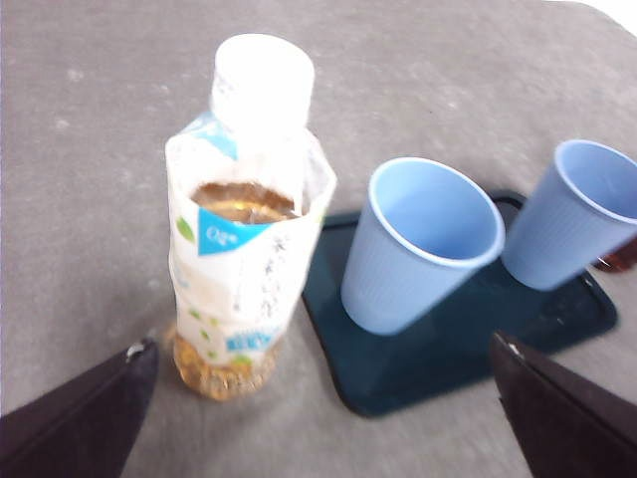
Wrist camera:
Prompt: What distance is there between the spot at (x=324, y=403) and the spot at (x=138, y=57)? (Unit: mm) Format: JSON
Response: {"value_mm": 397}

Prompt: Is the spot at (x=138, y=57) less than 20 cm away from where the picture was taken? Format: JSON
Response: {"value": false}

